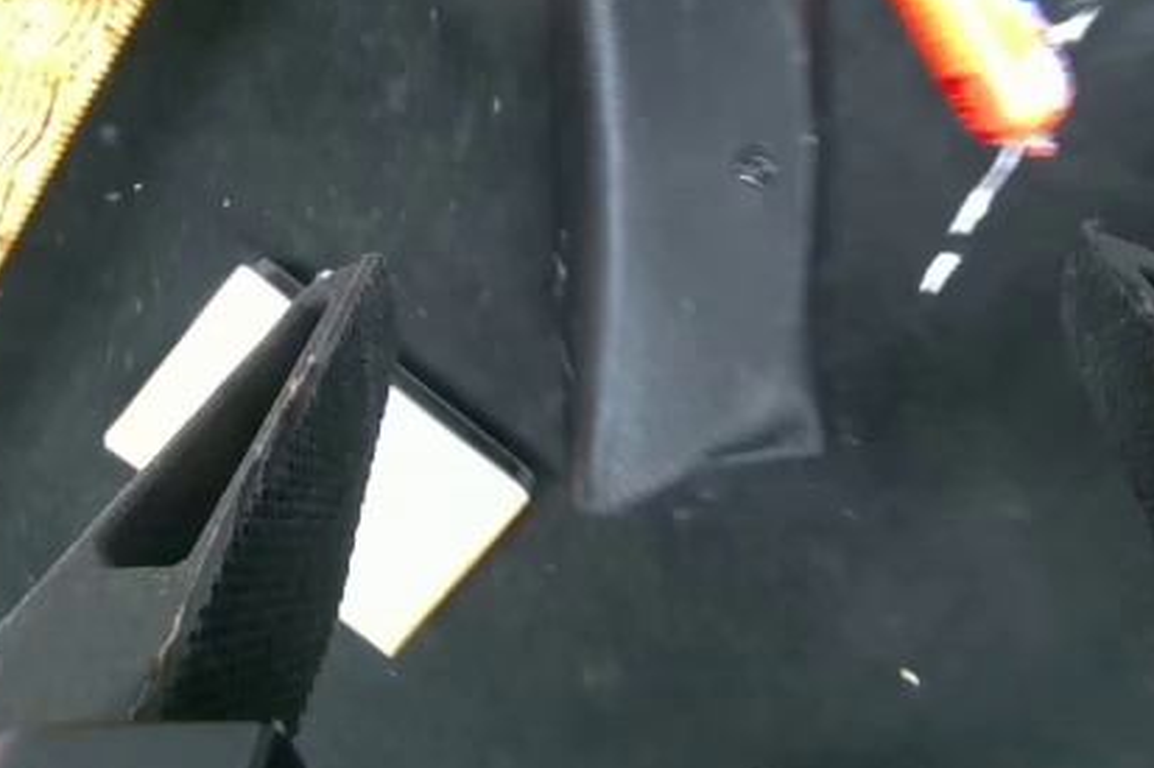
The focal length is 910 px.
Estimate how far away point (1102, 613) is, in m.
0.261
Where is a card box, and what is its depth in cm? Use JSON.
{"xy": [409, 532], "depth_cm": 24.4}
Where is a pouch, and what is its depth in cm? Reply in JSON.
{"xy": [674, 224], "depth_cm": 21.3}
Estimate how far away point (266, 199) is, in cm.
24.7
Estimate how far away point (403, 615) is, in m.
0.248
